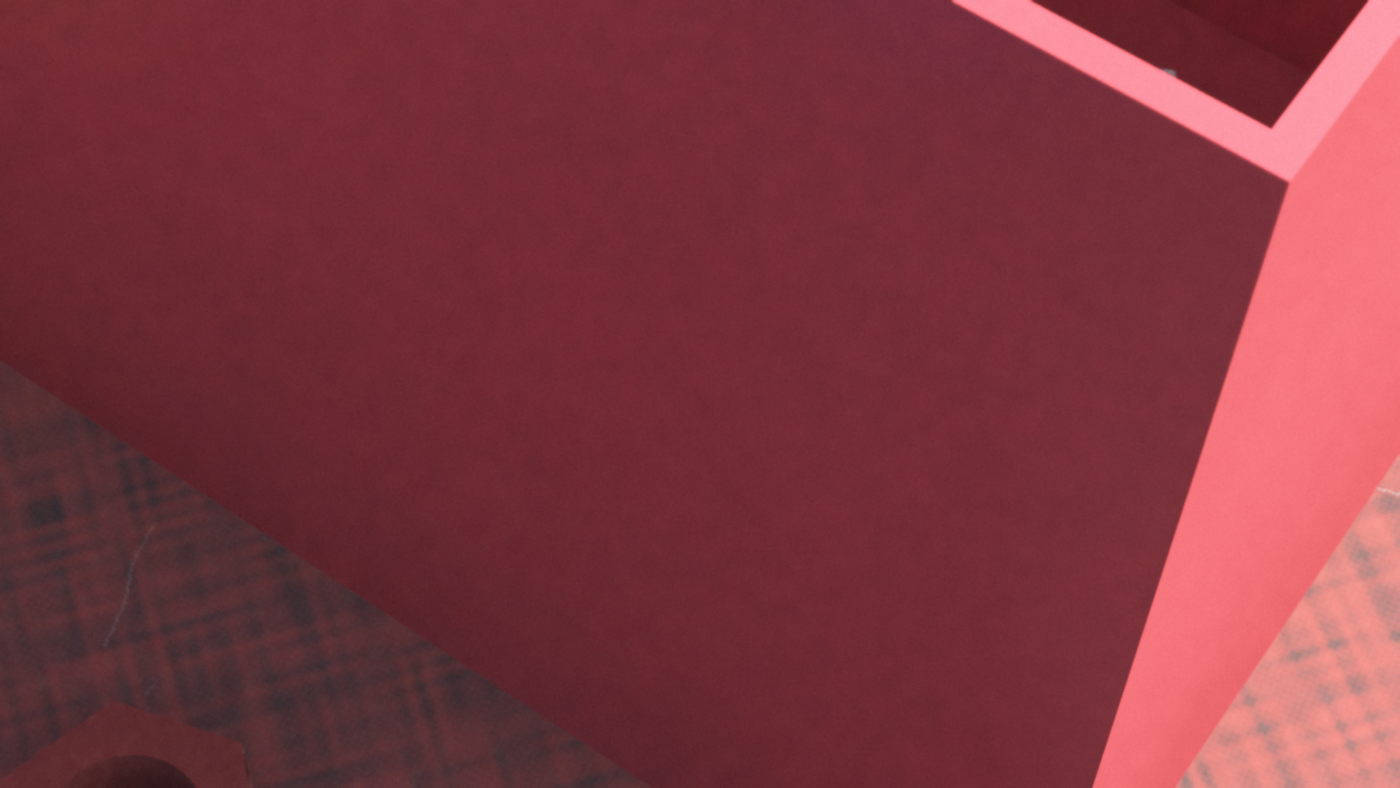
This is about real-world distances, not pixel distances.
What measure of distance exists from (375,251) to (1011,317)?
0.373 feet

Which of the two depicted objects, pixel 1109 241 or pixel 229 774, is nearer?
pixel 1109 241

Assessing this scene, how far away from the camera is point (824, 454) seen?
36.1 centimetres

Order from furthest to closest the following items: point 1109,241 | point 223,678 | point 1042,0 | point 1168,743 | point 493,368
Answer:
1. point 1042,0
2. point 223,678
3. point 1168,743
4. point 493,368
5. point 1109,241

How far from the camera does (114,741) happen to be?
45.5 cm

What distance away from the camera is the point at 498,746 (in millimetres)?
479

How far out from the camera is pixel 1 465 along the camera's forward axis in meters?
0.506

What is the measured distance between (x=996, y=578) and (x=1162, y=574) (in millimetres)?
29

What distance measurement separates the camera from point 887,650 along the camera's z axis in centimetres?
38.9

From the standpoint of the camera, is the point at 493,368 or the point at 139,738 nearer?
the point at 493,368

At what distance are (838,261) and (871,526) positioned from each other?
0.051 m

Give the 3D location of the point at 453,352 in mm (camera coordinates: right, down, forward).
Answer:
(-34, -6, 404)

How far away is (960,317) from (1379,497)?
0.212 metres

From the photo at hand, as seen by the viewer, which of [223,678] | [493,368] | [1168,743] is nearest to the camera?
[493,368]

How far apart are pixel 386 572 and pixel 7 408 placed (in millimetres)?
83

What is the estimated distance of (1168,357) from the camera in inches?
11.88

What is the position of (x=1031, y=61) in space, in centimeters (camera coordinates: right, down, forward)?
(3.2, -3.2, 28.0)

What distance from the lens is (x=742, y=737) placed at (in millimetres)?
438

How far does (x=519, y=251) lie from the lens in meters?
0.371

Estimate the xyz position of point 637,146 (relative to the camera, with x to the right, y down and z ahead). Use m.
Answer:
(-0.007, -0.029, 0.335)

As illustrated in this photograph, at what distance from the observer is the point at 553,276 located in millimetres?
370

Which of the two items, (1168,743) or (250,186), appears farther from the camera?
(1168,743)

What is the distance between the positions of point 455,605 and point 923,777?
0.096 meters
